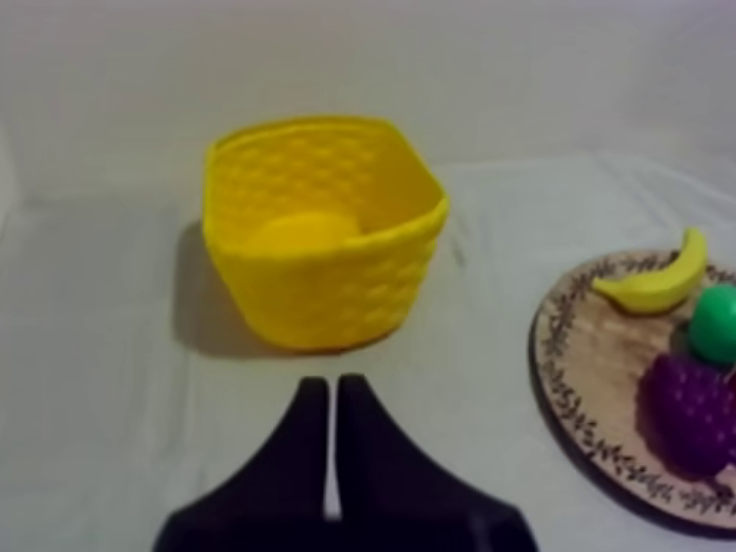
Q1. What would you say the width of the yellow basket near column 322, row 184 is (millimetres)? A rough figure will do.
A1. 173

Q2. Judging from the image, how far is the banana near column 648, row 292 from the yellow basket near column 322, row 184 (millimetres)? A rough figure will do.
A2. 352

